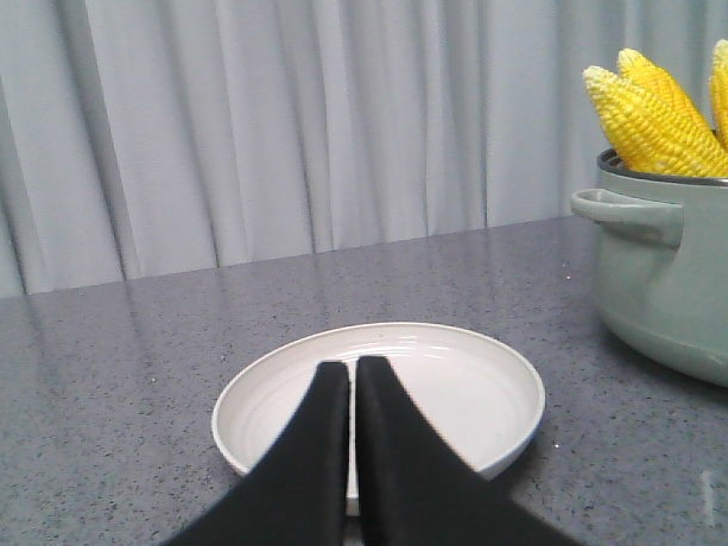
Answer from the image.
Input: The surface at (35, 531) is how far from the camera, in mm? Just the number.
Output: 322
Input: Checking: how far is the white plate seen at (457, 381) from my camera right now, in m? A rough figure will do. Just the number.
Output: 0.40
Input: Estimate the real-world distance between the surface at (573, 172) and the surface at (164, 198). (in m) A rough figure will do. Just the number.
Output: 0.55
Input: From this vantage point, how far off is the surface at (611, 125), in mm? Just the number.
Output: 381
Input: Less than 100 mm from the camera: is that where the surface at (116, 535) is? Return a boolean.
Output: false
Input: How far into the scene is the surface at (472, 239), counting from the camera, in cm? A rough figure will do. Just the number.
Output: 78
